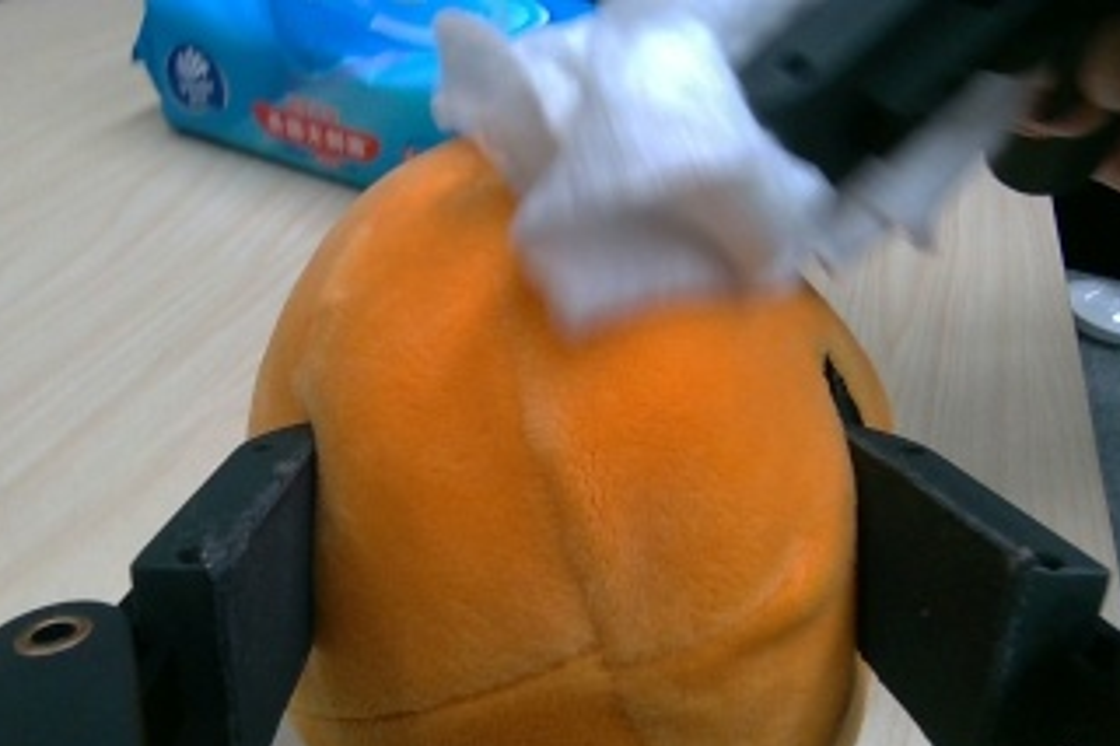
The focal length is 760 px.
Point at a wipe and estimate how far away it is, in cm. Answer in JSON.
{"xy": [673, 211], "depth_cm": 7.8}
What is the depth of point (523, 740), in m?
0.074
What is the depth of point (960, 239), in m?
0.331
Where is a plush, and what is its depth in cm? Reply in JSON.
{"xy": [582, 674], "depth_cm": 7.1}
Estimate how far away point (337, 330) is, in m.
0.081
